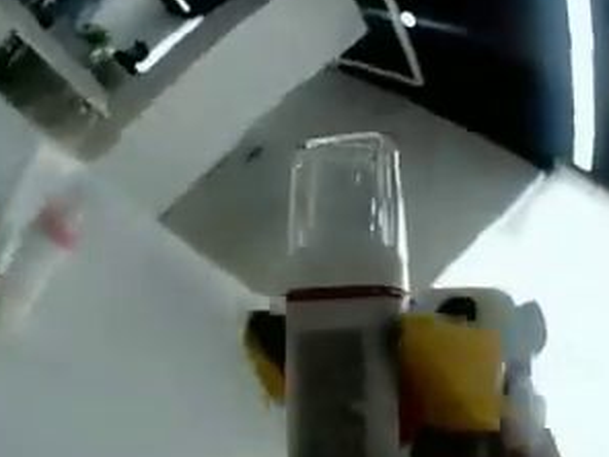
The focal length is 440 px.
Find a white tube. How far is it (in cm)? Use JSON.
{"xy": [7, 262], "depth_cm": 28.1}
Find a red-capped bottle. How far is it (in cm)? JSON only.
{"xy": [54, 231], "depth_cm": 32.4}
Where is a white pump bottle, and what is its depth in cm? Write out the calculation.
Position in the image: (346, 355)
Endpoints: (283, 369), (397, 368)
Size in pixels = √((397 - 283)² + (369 - 368)²) = 114 px
Physical size ≈ 2.6 cm
Distance = focal length × physical size / size in pixels = 440 × 2.6 / 114 = 10.0 cm
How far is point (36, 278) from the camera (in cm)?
32.8
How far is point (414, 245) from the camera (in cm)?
275.8
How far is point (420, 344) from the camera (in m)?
0.098
